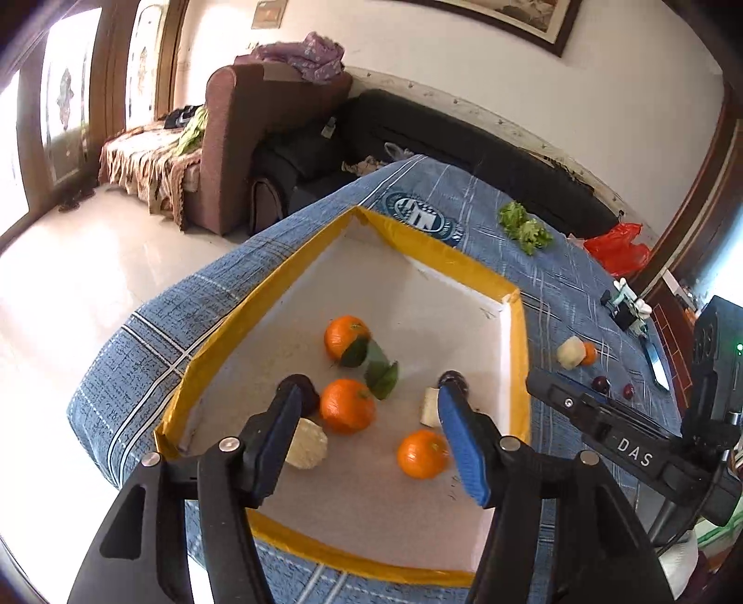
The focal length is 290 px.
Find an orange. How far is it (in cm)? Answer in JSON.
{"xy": [347, 405], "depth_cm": 16.9}
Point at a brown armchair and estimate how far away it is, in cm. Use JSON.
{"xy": [257, 136], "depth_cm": 106.9}
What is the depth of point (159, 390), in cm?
15.4
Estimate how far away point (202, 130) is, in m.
1.230
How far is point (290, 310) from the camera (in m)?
0.237
